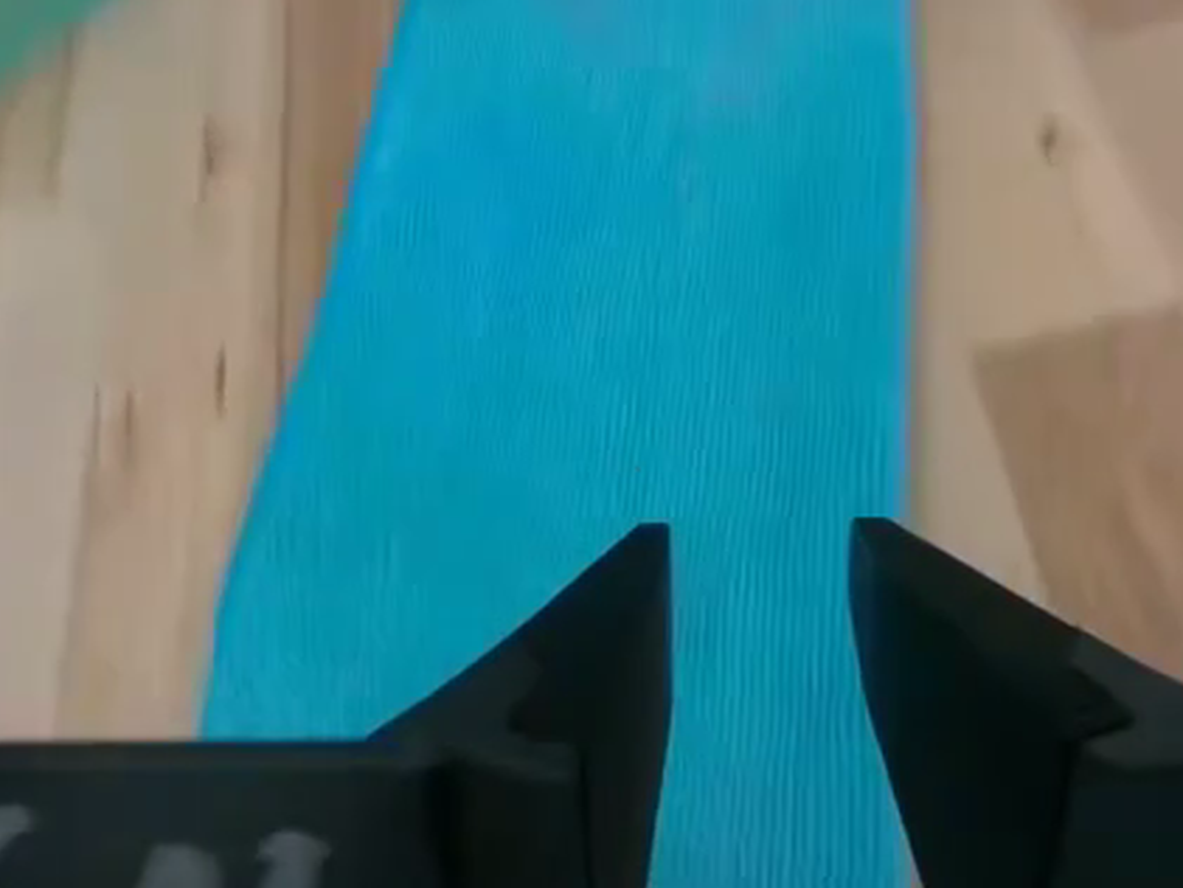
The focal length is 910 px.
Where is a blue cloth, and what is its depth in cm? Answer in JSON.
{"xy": [611, 349], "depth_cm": 21.4}
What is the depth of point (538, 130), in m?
0.245
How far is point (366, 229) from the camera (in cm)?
24.4
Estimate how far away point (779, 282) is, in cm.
21.2
